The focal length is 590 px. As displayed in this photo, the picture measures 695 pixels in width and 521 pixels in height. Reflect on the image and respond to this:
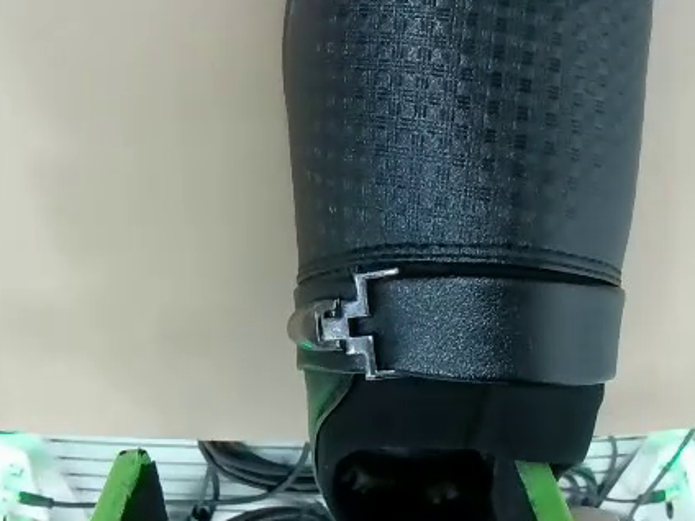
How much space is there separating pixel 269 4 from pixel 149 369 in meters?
0.158

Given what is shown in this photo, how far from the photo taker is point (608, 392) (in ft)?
0.853

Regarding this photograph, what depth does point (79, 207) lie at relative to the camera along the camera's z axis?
0.189 m

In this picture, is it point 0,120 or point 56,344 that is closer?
point 0,120

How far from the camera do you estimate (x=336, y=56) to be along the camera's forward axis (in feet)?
0.414

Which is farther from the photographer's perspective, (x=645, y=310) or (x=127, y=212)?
(x=645, y=310)

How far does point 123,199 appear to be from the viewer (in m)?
0.188

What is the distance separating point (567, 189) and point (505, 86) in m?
0.024

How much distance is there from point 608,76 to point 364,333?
0.076 m

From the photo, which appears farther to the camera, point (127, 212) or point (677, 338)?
point (677, 338)

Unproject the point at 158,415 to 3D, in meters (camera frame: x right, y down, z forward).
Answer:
(-0.087, 0.071, 0.258)

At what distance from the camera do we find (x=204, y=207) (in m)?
0.192

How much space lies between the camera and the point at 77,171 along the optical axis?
18.0 cm

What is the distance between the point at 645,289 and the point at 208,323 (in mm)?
175

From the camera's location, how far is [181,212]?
19.3 centimetres

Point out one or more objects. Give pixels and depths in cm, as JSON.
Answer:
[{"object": "shoe", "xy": [472, 158], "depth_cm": 11.4}]

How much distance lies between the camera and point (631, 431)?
11.10 inches

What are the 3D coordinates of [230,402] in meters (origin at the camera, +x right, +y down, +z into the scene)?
(-0.052, 0.062, 0.254)
